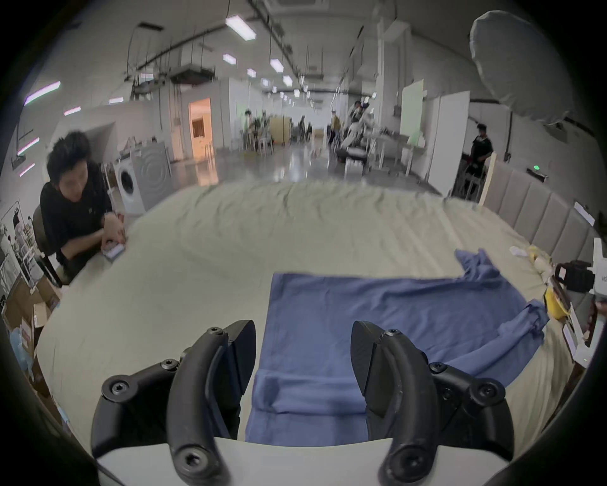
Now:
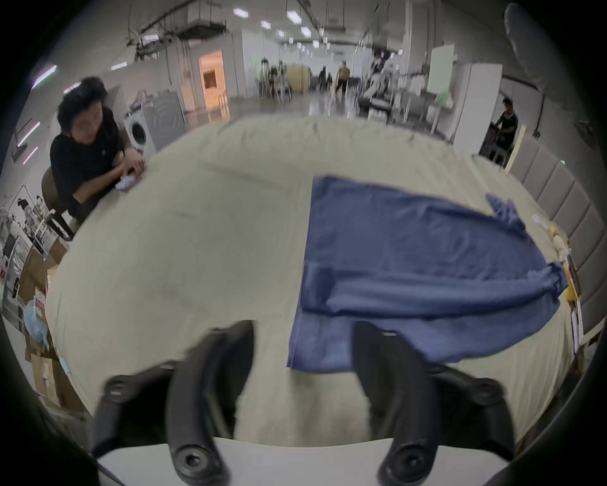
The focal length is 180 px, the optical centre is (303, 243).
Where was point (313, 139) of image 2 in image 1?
[280, 217]
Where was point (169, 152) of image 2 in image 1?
[151, 219]
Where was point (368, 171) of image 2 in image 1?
[328, 258]
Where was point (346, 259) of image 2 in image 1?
[295, 364]
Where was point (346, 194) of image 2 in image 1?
[303, 291]
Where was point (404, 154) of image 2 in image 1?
[369, 225]
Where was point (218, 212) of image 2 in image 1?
[189, 309]
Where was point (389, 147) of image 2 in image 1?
[355, 219]
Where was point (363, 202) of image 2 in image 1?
[317, 299]
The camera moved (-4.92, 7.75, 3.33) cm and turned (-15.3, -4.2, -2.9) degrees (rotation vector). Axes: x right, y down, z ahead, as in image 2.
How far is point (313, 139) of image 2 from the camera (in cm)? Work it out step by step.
Same point in image 1: (280, 217)
Lens distortion: too large to triangulate
Estimated depth ≈ 44.2 cm
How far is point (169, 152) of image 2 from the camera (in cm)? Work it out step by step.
Same point in image 1: (151, 219)
Lens distortion: too large to triangulate
Estimated depth ≈ 51.8 cm
